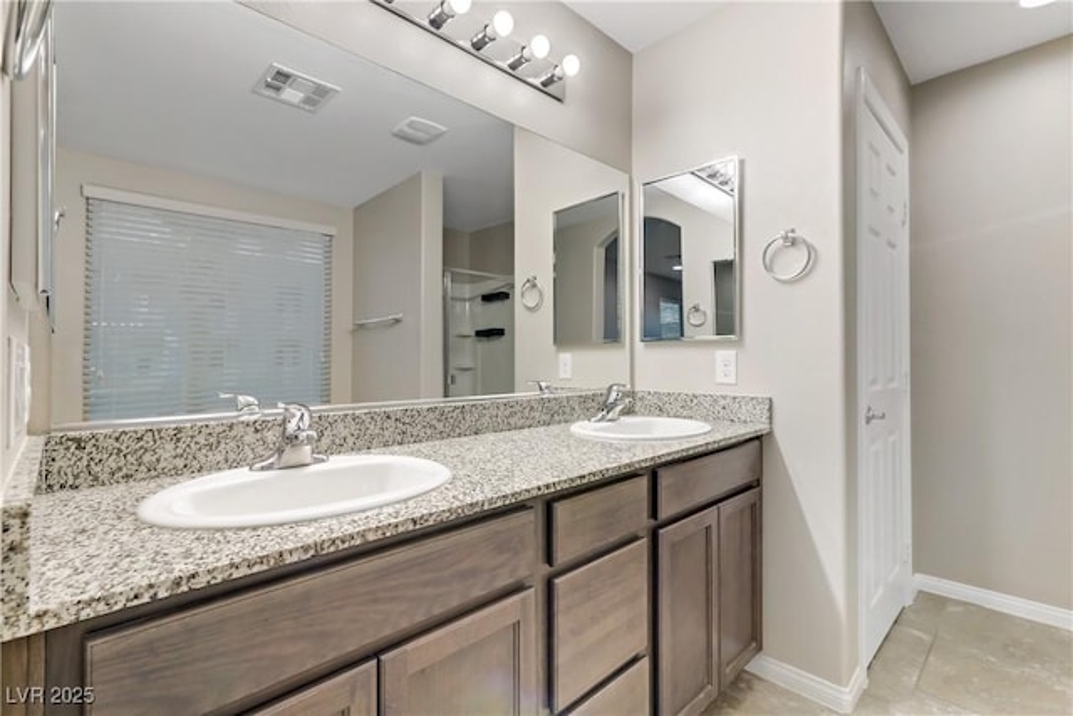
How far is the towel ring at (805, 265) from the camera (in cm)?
172.0
